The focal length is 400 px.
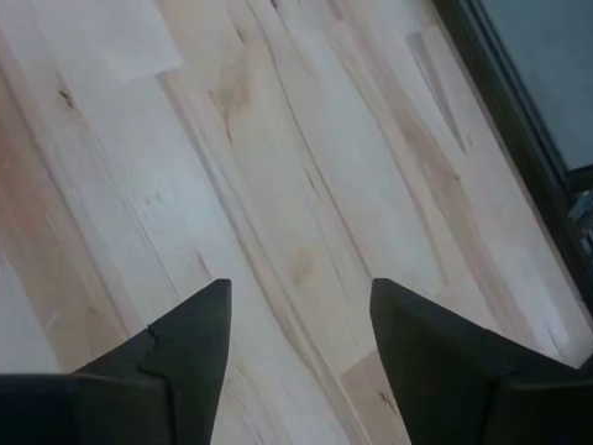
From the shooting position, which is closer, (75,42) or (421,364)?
(421,364)

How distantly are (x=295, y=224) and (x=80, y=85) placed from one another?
15.0 cm

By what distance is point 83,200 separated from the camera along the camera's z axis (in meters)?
0.21

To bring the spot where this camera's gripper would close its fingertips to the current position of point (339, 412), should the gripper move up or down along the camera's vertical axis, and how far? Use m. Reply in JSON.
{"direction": "down", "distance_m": 0.096}

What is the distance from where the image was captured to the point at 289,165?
0.858 ft

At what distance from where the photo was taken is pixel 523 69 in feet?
5.61

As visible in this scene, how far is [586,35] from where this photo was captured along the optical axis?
1.93 meters

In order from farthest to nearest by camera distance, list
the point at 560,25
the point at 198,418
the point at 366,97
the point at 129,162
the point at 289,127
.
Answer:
the point at 560,25 → the point at 366,97 → the point at 289,127 → the point at 129,162 → the point at 198,418

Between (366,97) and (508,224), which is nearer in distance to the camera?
(366,97)

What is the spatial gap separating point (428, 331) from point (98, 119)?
0.693 feet

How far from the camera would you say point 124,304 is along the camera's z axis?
0.673 ft

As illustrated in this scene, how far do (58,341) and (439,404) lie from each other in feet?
0.61

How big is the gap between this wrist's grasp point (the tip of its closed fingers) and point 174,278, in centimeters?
13.0

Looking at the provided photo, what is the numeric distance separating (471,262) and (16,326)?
0.967 feet

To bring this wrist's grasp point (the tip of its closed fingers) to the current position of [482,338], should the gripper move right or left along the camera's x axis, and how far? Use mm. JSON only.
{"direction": "right", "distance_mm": 31}

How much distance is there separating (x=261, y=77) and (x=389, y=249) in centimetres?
14.5

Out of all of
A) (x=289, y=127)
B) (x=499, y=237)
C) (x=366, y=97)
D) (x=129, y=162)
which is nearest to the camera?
(x=129, y=162)

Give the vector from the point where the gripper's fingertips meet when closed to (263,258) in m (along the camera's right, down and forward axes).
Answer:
(-0.022, 0.003, 0.133)

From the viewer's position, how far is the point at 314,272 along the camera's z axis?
254 mm

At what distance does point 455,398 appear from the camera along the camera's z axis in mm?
70

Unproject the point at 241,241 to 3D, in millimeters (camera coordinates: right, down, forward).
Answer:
(-33, 11, 238)

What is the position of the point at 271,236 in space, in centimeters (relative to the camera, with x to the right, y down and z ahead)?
(-1.6, 0.9, 24.7)

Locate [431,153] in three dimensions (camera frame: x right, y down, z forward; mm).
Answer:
(102, -52, 313)

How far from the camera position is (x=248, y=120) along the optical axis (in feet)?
0.84

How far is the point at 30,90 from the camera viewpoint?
205 millimetres

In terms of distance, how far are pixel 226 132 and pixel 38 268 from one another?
13.0 cm

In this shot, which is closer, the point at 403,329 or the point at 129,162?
the point at 403,329
